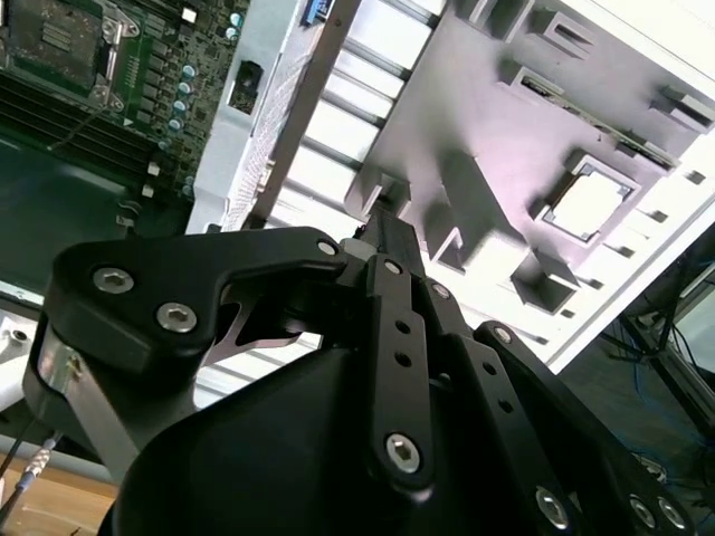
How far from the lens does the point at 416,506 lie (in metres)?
0.061

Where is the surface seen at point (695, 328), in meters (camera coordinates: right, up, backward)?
(1.008, -0.191, -1.298)

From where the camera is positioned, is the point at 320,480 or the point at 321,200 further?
the point at 321,200

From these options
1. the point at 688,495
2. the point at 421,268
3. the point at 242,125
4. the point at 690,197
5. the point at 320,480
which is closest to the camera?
the point at 320,480

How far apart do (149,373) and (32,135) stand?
1.199ft

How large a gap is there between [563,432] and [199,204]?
183 millimetres

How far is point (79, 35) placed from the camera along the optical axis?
0.301 metres

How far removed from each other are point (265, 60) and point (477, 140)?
0.218 m

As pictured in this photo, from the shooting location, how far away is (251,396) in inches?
2.82

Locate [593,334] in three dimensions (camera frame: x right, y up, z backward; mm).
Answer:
(242, -71, -448)

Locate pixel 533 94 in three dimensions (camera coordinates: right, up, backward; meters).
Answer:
(0.123, 0.118, -0.305)

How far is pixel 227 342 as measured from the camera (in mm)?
101

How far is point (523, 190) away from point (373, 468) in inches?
13.53

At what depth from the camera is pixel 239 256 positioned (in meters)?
0.098

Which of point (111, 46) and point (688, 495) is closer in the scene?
point (111, 46)

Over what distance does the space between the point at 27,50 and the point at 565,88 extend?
0.386m

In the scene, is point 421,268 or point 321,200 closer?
point 421,268

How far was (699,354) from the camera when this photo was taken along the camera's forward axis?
135.4cm

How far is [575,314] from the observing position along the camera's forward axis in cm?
43.8

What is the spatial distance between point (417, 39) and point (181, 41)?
165mm

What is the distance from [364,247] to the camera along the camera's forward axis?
0.458 feet

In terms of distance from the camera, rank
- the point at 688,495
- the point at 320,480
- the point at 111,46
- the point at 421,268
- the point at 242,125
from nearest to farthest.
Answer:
the point at 320,480, the point at 421,268, the point at 242,125, the point at 111,46, the point at 688,495

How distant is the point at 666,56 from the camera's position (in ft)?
1.022
